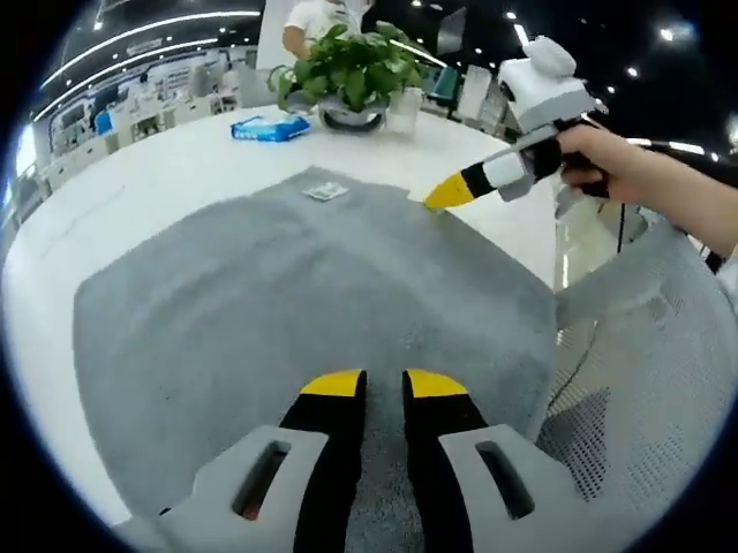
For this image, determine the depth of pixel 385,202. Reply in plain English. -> Pixel 385,202 sits about 0.277 m away.
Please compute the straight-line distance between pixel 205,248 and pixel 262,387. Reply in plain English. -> They're about 0.142 m apart.
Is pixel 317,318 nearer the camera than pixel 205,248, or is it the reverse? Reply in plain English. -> That would be pixel 317,318.
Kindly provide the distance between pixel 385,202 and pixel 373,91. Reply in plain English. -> approx 0.369 m
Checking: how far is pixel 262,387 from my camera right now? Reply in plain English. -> Roughly 0.115 m.
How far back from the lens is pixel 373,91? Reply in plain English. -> Maybe 0.448 m.
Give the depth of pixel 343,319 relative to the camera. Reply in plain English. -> 0.154 m.
